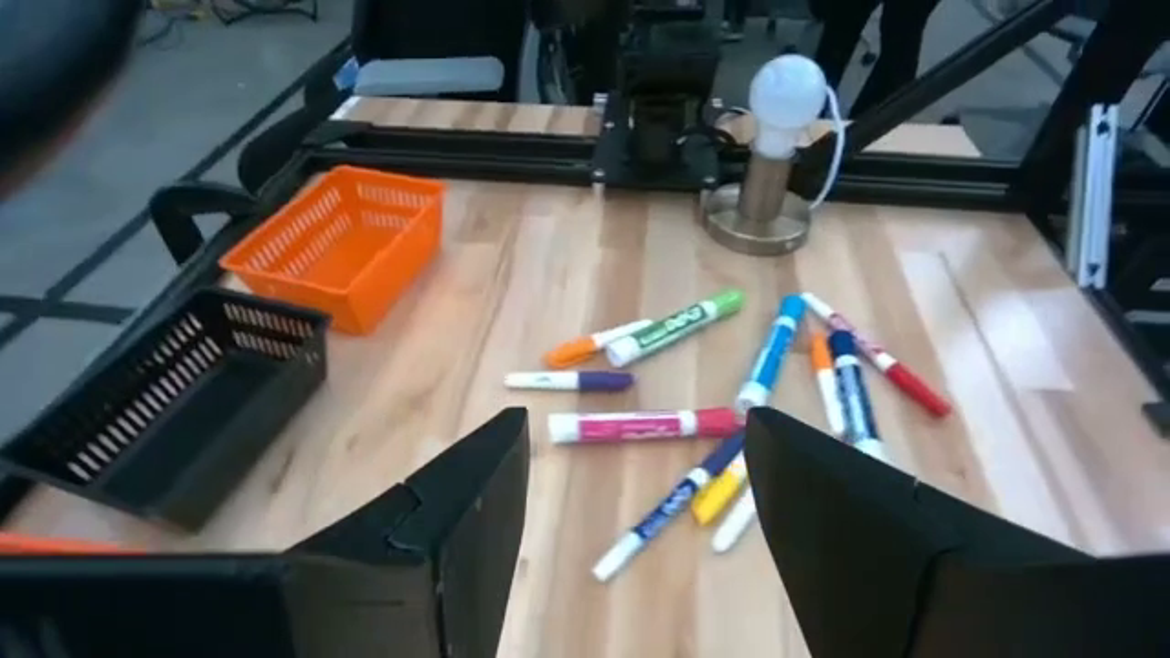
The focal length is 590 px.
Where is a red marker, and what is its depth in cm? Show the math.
Position in the image: (896, 371)
Opposite edges: (803, 296), (947, 414)
Apparent span = sqrt((947 - 803)^2 + (414 - 296)^2) = 186 px
True span ≈ 13.2 cm
Distance from the camera = focal length * true span / apparent span = 590 * 13.2 / 186 = 41.9 cm
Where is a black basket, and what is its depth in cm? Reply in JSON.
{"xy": [152, 437], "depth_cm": 38.1}
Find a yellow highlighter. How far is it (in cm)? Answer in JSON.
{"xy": [717, 494], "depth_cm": 34.3}
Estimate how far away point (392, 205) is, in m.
0.527
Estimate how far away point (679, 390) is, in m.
0.410
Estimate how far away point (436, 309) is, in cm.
47.2
